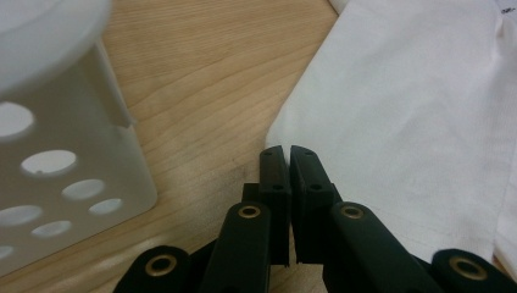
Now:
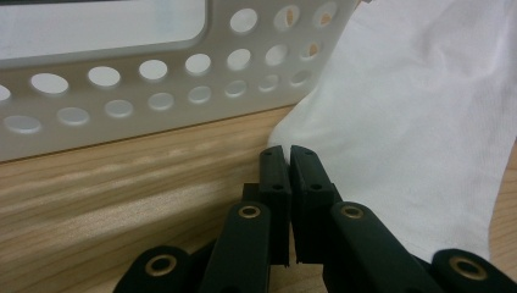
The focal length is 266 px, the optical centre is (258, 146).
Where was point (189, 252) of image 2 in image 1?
on the gripper
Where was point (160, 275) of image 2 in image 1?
on the gripper
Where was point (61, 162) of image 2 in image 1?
out of view
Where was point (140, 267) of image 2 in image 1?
on the gripper
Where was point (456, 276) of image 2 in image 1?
on the gripper
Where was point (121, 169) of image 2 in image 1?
out of view
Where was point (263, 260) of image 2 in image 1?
on the gripper
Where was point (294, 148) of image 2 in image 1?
on the gripper
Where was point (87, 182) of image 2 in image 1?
out of view
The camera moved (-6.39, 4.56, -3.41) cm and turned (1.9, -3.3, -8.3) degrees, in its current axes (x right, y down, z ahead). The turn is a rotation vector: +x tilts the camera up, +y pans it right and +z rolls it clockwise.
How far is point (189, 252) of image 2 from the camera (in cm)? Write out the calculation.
Same point in image 1: it moves with the camera, so can't triangulate
Estimated depth ≈ 9.6 cm
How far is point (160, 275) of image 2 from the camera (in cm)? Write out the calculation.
Same point in image 1: it moves with the camera, so can't triangulate
Estimated depth ≈ 5.3 cm
